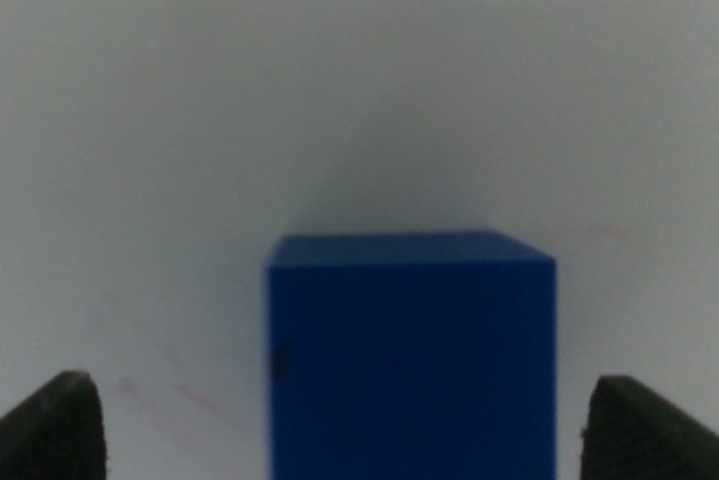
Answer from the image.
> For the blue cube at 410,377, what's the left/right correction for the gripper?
Probably 1.2 cm right.
